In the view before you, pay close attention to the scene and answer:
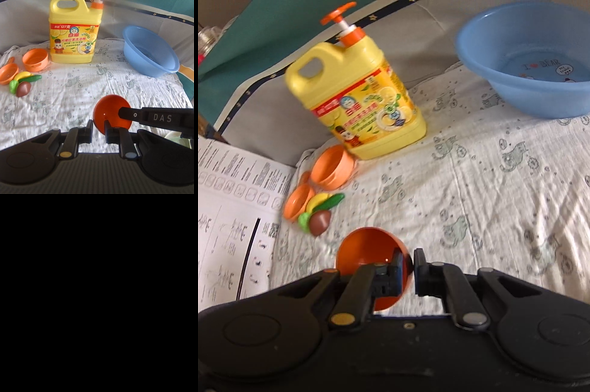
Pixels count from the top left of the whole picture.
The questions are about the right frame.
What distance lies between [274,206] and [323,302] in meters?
0.611

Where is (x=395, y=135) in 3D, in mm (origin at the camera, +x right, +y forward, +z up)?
(1, 364, 100)

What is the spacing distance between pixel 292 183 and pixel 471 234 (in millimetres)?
472

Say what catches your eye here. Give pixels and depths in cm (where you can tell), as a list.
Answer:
- printed paper sheet (213, 217)
- bowl (367, 250): 16.2 cm

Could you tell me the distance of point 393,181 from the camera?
36.1cm

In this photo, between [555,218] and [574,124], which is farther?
[574,124]

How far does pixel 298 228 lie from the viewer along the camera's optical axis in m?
0.448

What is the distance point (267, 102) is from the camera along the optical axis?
483 mm

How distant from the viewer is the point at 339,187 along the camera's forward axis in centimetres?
43.0

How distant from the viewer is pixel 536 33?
0.273m

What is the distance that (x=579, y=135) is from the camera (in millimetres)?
215

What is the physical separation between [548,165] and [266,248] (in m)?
0.621

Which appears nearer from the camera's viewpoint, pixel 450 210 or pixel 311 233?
pixel 450 210

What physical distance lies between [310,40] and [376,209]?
407 millimetres

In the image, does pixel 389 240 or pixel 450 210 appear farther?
pixel 450 210

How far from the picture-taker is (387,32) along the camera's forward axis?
1.200 feet

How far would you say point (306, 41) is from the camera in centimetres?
39.0

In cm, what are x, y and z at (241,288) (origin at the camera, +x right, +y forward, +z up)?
(-38.3, 42.9, -22.7)
